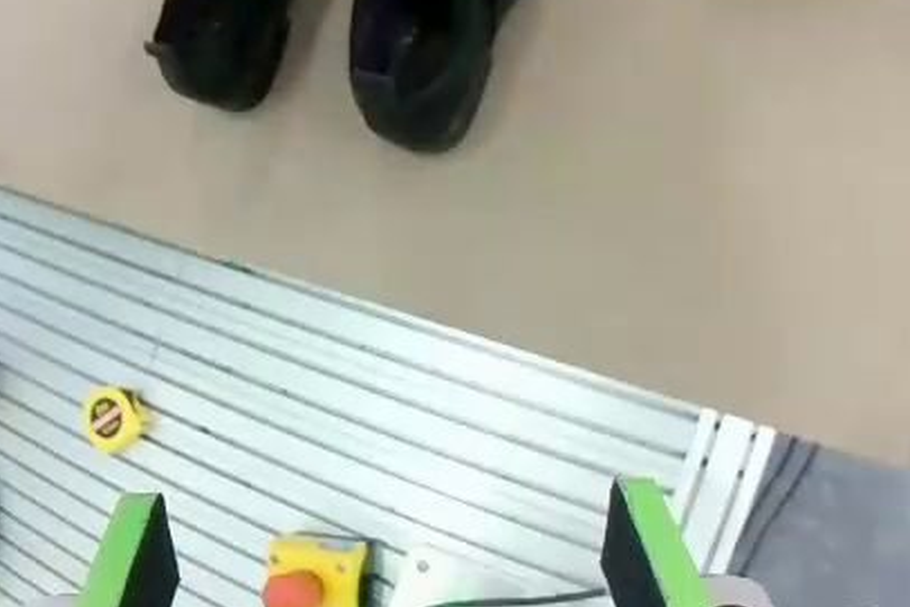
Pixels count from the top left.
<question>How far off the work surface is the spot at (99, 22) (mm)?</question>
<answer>0 millimetres.</answer>
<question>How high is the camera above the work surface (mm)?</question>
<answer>472 millimetres.</answer>
